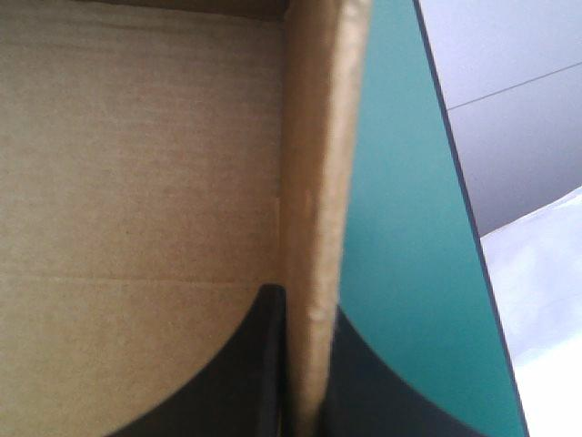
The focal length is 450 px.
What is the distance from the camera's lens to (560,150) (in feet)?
1.534

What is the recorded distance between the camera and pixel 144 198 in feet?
0.536

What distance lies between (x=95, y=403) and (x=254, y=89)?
13.3 centimetres

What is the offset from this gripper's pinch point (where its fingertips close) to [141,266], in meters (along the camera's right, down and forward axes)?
(-0.056, -0.007, 0.044)

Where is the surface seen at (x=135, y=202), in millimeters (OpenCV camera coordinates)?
(-56, 2, 163)

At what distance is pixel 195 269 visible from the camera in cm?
16.8

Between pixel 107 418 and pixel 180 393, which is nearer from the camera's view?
pixel 180 393

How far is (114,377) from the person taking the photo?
172mm

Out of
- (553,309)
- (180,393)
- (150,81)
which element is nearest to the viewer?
(180,393)

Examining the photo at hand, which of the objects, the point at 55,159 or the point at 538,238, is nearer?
the point at 55,159

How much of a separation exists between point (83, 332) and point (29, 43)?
0.343 ft

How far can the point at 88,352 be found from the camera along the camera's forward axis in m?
0.170

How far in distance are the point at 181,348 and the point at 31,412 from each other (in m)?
0.061

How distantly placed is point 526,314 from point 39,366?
1.244ft

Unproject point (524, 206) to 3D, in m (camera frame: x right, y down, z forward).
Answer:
(0.243, 0.009, 0.470)

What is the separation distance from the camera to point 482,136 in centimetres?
46.0

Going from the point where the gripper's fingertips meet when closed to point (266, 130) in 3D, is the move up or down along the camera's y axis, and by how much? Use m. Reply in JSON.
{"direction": "up", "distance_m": 0.056}

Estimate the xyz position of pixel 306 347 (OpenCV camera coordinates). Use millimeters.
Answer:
(3, 27, 81)

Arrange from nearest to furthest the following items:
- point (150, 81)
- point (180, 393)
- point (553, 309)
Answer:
point (180, 393) → point (150, 81) → point (553, 309)

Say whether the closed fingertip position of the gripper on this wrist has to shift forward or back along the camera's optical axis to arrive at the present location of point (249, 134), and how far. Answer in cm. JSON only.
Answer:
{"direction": "forward", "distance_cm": 3.9}

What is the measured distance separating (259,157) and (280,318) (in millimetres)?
77

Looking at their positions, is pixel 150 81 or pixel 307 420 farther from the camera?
pixel 150 81

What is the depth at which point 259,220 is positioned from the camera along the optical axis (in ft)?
0.543

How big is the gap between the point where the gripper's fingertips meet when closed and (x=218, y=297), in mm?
55

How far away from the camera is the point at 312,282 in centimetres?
8.1

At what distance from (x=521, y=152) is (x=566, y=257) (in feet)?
0.381

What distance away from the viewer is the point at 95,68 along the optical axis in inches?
6.22
